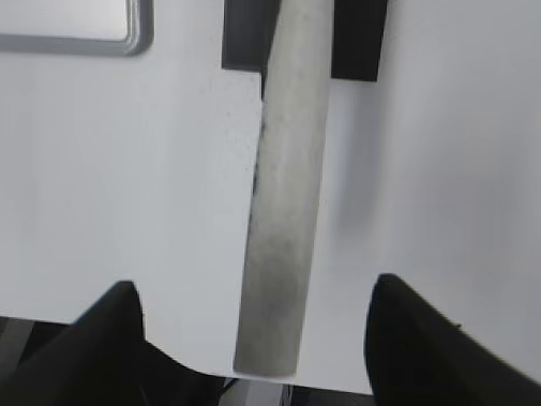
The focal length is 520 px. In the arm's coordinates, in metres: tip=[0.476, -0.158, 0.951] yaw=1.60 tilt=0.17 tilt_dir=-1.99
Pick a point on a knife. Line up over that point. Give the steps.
Knife: pixel (281, 221)
Where the gripper would land: (267, 276)
Error right in the image ≈ 0.003 m
Error up in the image ≈ 0.015 m
Image right, in the arm's axes = (cos(yaw), sin(yaw)) = (cos(1.60), sin(1.60)) = (-0.029, 1.000)
Image up, in the arm's axes = (-sin(yaw), cos(yaw)) = (-1.000, -0.029)
Move = error right × image right + error up × image up = 0.003 × (-0.029, 1.000) + 0.015 × (-1.000, -0.029) = (-0.015, 0.003) m
New position = tip + move = (0.476, -0.158) + (-0.015, 0.003) = (0.461, -0.155) m
Distance to move = √((-0.015)² + 0.003²) = 0.015 m
Lined up before the move (within 0.02 m)? 0.015 < 0.02, so yes
